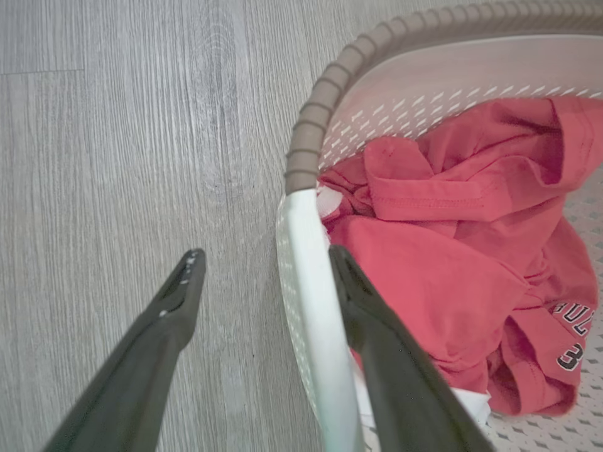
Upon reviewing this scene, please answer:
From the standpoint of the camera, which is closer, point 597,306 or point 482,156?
point 482,156

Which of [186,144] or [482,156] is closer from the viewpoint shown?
[482,156]

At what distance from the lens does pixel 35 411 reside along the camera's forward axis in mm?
194

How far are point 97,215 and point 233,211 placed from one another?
0.101m

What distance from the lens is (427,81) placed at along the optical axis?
0.166 metres

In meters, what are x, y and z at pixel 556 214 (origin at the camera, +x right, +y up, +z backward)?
(0.166, 0.008, -0.209)

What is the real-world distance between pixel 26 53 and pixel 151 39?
95 mm

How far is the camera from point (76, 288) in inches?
8.12

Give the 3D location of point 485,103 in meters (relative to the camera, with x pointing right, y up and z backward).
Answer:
(0.113, 0.076, -0.193)

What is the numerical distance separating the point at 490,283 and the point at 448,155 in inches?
3.24

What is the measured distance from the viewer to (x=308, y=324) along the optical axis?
0.081m

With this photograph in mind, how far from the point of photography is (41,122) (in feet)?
0.678

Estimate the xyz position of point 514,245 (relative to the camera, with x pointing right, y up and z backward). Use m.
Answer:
(0.137, -0.012, -0.206)

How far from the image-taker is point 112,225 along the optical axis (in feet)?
0.707

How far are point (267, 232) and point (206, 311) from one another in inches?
3.01

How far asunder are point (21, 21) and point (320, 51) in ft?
0.803

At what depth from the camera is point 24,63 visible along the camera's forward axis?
0.675ft

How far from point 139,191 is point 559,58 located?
27.7cm

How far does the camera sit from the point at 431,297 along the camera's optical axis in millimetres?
183

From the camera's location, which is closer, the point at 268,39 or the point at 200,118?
the point at 200,118

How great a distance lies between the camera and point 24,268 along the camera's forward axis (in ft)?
0.650
